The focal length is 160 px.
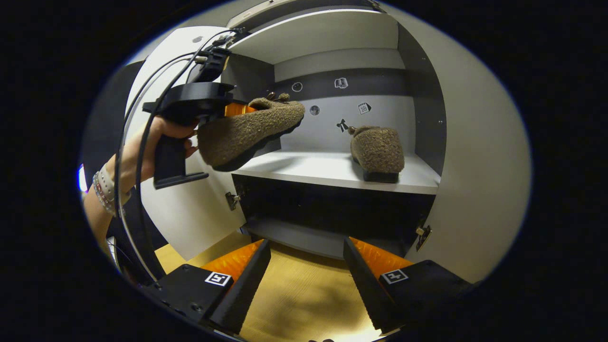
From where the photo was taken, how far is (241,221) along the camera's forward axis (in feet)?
1.343

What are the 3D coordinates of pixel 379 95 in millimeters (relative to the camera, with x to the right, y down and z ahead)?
(232, -280, 369)

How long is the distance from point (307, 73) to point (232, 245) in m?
0.778

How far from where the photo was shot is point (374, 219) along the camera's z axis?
0.377 meters

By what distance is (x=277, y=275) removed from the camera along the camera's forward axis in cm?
34.2

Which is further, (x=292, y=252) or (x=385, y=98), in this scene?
(x=292, y=252)

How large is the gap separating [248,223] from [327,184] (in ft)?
1.019

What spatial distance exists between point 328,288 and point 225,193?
39.7 centimetres

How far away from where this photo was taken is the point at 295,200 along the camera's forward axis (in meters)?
0.536

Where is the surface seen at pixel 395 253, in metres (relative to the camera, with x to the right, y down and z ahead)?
(0.197, 0.195, 0.244)

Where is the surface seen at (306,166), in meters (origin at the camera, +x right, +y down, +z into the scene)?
(0.002, -0.022, 0.331)

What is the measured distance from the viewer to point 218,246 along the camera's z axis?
46.2 centimetres

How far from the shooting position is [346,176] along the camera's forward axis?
24.6 centimetres

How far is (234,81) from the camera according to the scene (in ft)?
1.114

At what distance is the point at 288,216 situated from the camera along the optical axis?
1.463 ft

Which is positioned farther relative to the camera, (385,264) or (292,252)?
(292,252)

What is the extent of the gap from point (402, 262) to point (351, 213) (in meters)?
0.359

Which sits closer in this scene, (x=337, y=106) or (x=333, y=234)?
(x=333, y=234)

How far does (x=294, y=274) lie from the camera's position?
13.61 inches

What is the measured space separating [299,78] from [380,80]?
290mm

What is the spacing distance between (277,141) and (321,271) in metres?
0.537

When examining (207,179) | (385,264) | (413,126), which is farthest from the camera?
(413,126)

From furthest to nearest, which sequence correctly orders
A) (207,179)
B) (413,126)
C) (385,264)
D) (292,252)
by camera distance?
(292,252), (413,126), (207,179), (385,264)
